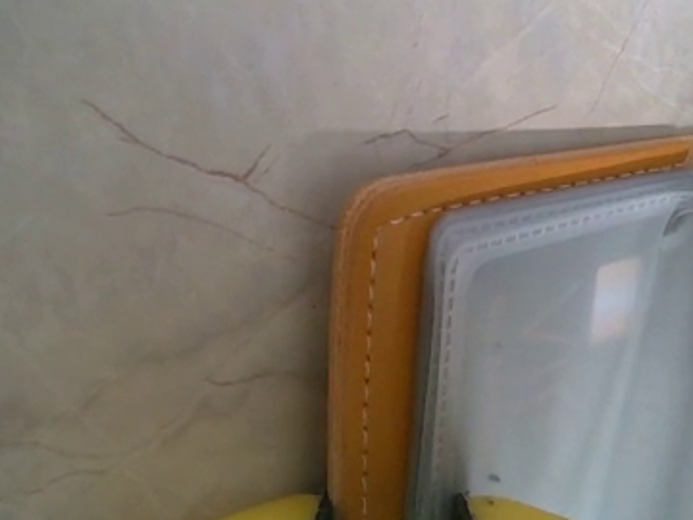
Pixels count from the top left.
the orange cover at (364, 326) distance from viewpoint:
8.0 centimetres.
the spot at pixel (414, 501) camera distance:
8.9 centimetres.
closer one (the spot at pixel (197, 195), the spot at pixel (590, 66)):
The spot at pixel (197, 195).
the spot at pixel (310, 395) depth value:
8.8 centimetres.
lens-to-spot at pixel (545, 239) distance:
8.5 centimetres.
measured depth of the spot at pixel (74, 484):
7.6 centimetres.
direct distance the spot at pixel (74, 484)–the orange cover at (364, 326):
3.3 centimetres.
